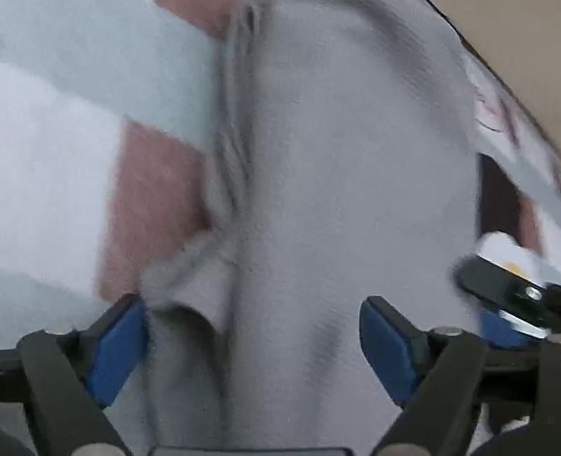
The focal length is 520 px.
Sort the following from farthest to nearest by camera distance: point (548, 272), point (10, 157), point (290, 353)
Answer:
point (548, 272), point (290, 353), point (10, 157)

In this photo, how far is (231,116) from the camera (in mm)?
193

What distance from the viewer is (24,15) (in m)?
0.146

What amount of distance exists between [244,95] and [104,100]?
0.184 feet

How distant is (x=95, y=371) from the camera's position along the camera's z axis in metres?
0.098

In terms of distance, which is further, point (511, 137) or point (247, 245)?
point (511, 137)

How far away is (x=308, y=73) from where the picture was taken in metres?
0.196

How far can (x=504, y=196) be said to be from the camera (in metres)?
0.455

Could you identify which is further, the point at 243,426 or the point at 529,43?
the point at 529,43

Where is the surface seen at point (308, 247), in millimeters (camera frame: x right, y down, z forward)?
(10, 7, 177)

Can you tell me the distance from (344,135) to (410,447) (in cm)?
15.4

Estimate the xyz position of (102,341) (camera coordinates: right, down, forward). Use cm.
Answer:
(-3.8, 2.5, 10.5)

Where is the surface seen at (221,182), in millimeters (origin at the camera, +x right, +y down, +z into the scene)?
(-21, -16, 185)

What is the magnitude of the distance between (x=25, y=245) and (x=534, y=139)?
0.691 metres

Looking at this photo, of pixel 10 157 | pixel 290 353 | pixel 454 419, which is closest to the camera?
pixel 454 419

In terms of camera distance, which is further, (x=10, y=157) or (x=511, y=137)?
(x=511, y=137)

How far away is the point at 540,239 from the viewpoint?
0.511 m

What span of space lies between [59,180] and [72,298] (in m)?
0.035

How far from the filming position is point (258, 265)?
0.159 m

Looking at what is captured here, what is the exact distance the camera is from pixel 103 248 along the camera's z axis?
0.487ft

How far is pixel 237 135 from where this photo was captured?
18.8cm

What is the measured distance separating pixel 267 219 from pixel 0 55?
0.330ft
